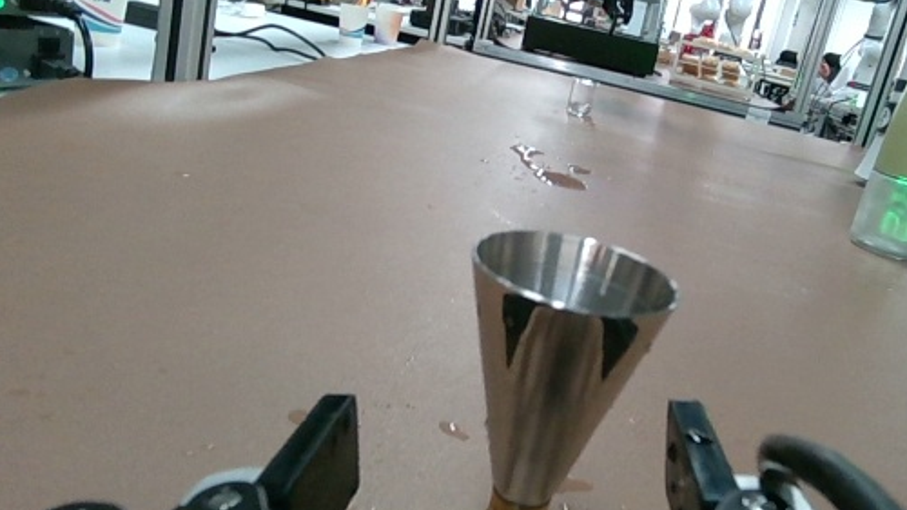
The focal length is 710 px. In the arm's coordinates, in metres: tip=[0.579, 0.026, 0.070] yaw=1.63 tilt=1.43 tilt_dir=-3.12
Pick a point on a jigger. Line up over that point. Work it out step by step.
Jigger: at (568, 365)
Spot straight below the gripper: (503, 482)
Offset right in the picture ≈ 0.007 m
Offset up in the picture ≈ -0.014 m, after correcting for the viewing angle (in raw pixels, the point is above the landing spot)
Picture right, in the arm's axes = (cos(yaw), sin(yaw)) = (cos(1.63), sin(1.63)) = (-0.059, 0.998)
Picture up, in the arm's axes = (-sin(yaw), cos(yaw)) = (-0.998, -0.059)
Move = offset right * picture right + offset up * picture up = 0.007 * (-0.059, 0.998) + (-0.014) * (-0.998, -0.059) = (0.014, 0.008) m
New position = tip + move = (0.579, 0.026) + (0.014, 0.008) = (0.593, 0.034) m
Length of the move = sqrt(0.014^2 + 0.008^2) = 0.016 m
Lined up to begin with (within 0.02 m)? 0.016 < 0.02, so yes
